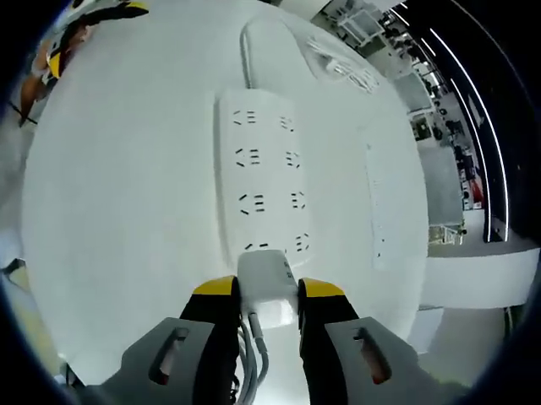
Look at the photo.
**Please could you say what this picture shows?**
It shows a wide-angle view of a gripper holding a small white object beside a white power strip on a white table.

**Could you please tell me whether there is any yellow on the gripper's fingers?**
Yes, the gripper's fingers have yellow parts near their tips.

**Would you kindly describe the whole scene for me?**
A gripper with black, grey and yellow fingers is holding a small white object with cables over a white table. A white power strip with rows of sockets lies on the table, with a coiled white cable farther back. Beyond the table there is a cluttered room with bright strips of light.

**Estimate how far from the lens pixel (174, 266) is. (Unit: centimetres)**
14.6 centimetres

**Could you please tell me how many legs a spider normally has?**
A spider normally has eight legs.

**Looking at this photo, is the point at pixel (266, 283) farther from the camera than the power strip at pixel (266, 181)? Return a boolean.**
False

